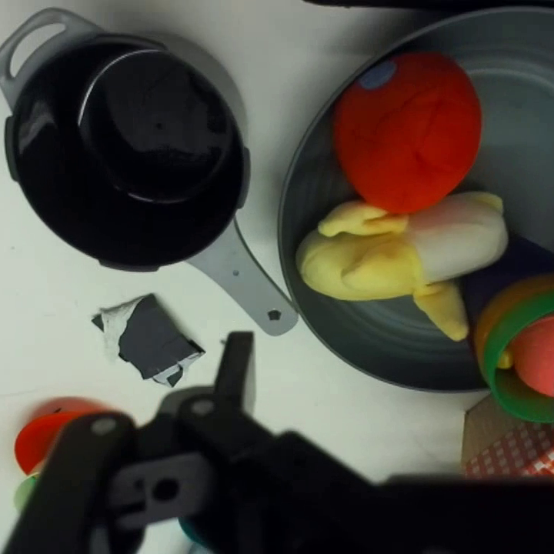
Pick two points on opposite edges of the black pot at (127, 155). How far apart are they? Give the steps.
Real size ≈ 13.4 cm
Edges: (112, 267), (201, 53)
Size in pixels = √((201 − 112)² + (267 − 53)²) = 232 px
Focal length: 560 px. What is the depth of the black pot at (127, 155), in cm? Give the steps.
Depth = focal length × real size / size in pixels = 560 × 13.4 / 232 = 32.3 cm
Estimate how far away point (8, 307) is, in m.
0.405
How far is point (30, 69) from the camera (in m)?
0.256
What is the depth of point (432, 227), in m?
0.316
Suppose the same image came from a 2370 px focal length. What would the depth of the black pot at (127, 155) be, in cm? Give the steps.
Depth = focal length × real size / size in pixels = 2370 × 13.4 / 232 = 136.9 cm
